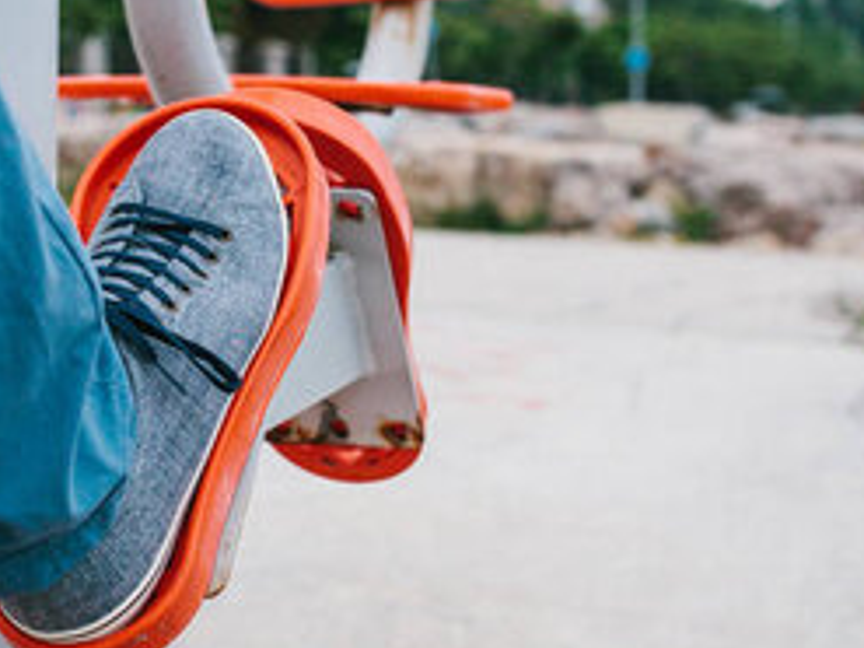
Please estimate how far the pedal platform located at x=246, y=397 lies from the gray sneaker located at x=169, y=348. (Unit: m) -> 0.06 m.
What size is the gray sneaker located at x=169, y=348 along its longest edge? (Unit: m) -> 0.30 m.
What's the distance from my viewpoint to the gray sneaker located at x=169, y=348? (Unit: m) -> 1.37 m.
